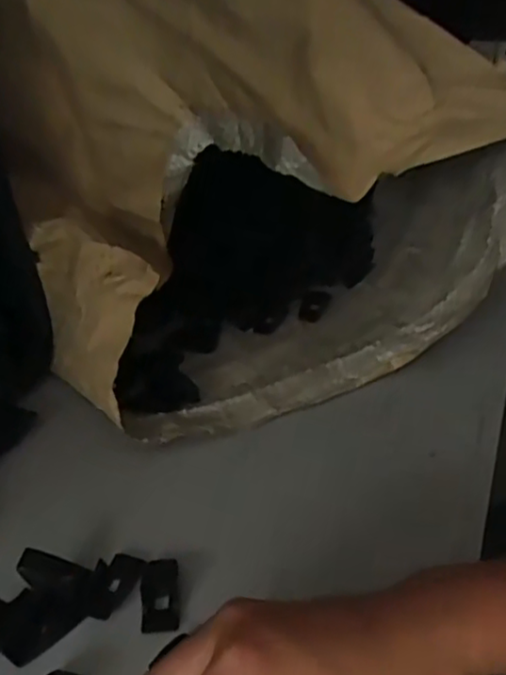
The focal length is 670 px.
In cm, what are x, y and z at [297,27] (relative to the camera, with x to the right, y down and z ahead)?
(3.2, -22.0, 49.8)

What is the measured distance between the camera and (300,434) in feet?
1.423

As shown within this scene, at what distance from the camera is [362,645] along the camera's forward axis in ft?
0.752

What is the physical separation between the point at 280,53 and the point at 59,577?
36.8 centimetres

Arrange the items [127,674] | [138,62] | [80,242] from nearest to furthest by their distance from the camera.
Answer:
1. [127,674]
2. [138,62]
3. [80,242]

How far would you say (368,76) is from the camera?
48.3 centimetres

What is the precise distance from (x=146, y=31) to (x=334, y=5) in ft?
0.534

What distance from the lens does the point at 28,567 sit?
0.332m

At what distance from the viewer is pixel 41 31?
0.420 meters

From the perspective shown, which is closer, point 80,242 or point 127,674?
point 127,674

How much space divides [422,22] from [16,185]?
1.044 feet

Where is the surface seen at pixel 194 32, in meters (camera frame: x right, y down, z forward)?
(-0.036, -0.189, 0.435)

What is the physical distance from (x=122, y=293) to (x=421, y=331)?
8.60 inches

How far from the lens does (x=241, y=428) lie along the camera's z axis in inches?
17.27

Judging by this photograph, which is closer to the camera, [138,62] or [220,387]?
[138,62]

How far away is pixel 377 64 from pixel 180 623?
39.2 cm

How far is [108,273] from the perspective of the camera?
428 mm

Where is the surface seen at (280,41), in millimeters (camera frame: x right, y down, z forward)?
(19, -205, 485)

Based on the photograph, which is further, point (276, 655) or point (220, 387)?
point (220, 387)

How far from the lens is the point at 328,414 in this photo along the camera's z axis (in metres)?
0.444

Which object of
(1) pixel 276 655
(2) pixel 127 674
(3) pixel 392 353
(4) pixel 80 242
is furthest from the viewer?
(3) pixel 392 353

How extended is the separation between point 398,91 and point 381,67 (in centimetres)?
2.7

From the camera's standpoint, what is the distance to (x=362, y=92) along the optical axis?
18.87 inches
